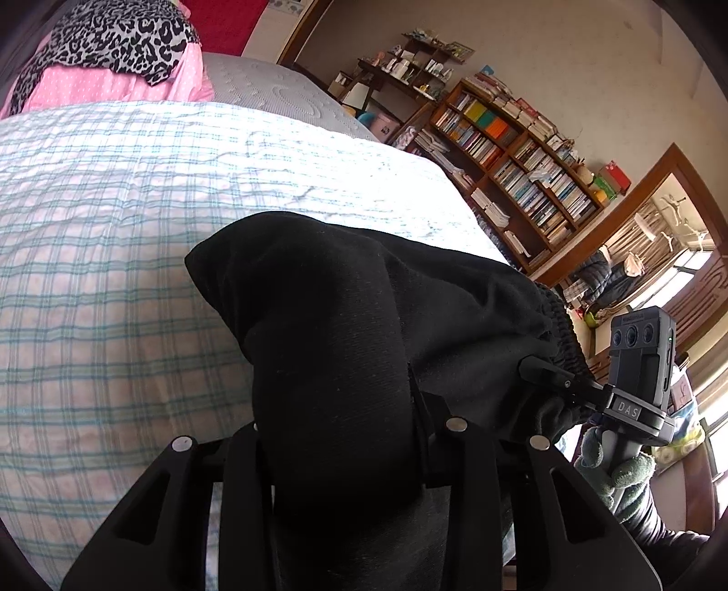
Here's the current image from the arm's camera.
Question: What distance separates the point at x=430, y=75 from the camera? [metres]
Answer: The point at x=430, y=75 sits about 2.240 metres away.

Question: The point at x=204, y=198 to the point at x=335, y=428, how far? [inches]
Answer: Best guess: 13.6 inches.

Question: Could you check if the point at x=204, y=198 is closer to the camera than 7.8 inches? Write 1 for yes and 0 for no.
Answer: 0

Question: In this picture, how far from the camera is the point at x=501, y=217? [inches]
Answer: About 78.1 inches.

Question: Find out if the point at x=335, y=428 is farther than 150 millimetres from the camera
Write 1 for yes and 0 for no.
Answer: 0

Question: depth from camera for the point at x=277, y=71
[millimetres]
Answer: 1623 millimetres, roughly.

